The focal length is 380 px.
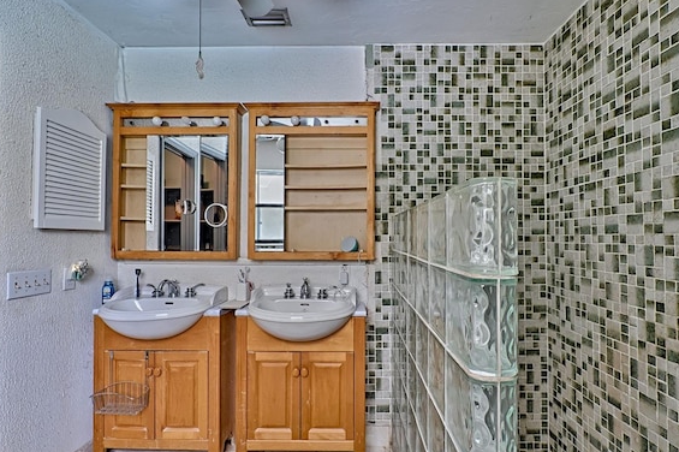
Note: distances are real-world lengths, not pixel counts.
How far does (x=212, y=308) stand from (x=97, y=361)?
0.69 meters

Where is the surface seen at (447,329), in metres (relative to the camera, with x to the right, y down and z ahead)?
(0.30, 0.29, 1.03)

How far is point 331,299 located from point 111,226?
4.75ft

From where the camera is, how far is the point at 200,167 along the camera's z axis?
2.46 metres

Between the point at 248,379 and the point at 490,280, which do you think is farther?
the point at 248,379

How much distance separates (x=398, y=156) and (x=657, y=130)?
1308mm

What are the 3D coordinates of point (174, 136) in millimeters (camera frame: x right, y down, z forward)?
(-1053, -572, 2477)

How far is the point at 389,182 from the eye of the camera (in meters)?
2.39

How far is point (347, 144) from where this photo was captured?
2420 mm

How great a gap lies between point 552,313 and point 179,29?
8.77 ft

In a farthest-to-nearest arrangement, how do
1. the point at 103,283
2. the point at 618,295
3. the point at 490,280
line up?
1. the point at 103,283
2. the point at 618,295
3. the point at 490,280

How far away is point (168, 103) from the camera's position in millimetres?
2440

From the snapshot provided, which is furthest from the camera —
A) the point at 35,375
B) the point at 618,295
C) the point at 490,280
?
the point at 35,375

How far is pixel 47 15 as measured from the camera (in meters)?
1.95

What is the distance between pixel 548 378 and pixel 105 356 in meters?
2.49

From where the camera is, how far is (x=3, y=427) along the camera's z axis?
1.68 metres

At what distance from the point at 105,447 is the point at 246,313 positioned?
108cm

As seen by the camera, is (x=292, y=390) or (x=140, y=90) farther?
(x=140, y=90)

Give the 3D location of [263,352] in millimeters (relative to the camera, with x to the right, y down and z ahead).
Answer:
(-410, 689, 2068)

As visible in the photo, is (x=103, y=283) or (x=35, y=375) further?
(x=103, y=283)

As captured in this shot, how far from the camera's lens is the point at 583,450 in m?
1.76

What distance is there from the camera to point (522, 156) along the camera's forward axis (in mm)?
2291

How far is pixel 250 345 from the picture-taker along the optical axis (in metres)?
2.07
